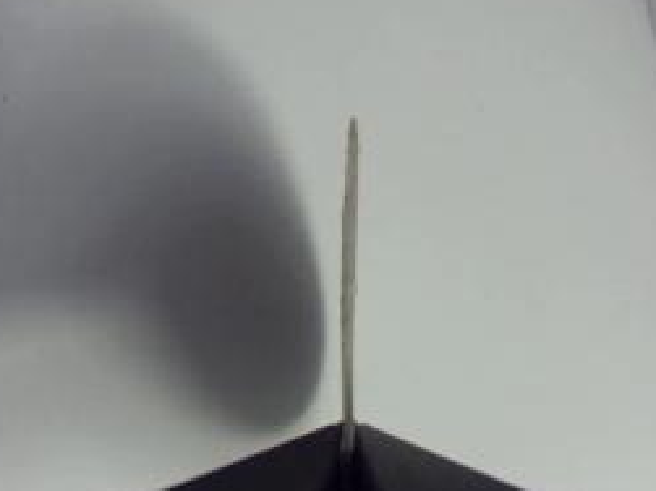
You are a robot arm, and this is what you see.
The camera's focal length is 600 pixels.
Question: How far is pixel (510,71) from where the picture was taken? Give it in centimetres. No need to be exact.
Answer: ~30 centimetres

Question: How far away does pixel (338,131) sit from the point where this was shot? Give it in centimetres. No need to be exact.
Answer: ~21 centimetres

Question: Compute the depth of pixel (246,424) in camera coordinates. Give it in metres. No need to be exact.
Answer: ~0.17 metres

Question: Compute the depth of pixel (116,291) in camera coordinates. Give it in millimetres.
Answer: ~149 millimetres

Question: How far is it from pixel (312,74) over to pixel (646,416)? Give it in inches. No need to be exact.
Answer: ~15 inches

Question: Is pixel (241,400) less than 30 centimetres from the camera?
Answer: yep

